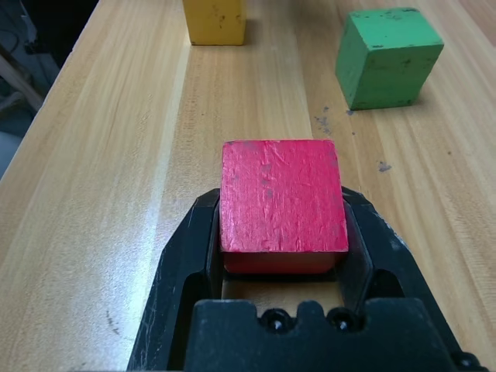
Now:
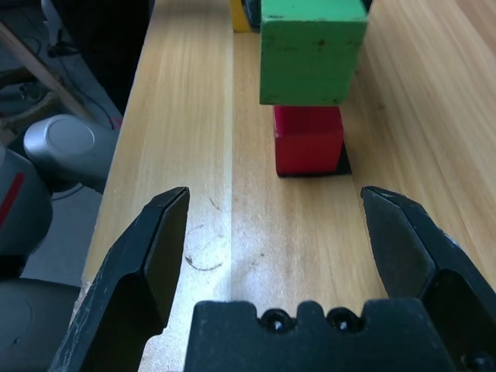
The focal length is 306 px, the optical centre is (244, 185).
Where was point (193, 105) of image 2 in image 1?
[113, 145]
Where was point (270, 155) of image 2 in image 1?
hidden
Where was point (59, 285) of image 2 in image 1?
out of view
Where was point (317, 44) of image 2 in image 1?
moved
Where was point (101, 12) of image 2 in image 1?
[73, 10]
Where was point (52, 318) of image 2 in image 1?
out of view
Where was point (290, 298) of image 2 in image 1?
out of view
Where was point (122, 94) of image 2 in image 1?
hidden
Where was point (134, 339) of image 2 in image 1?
on the gripper
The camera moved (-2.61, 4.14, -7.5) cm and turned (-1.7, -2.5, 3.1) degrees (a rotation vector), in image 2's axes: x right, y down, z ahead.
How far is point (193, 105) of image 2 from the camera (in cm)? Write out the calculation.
Same point in image 1: (113, 145)
Lens distortion: small
Corrected for the turn = (113, 145) rotated by (1.7, 2.5, -3.1) degrees = (126, 143)
Parallax in x = 126 − 193 = -67 px
Pixels from centre = 126 − 244 = -118 px
Depth = (focal length × move right − pixels from centre × move ahead) / parallax = (306 × (-2.61) − (-118) × (-7.5)) / (-67) = (-798.66 − 885) / (-67) = -1683.66 / (-67) = 25.1 cm
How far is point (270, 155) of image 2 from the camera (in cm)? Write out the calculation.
Same point in image 1: hidden, so can't triangulate
Estimated depth ≈ 21.6 cm
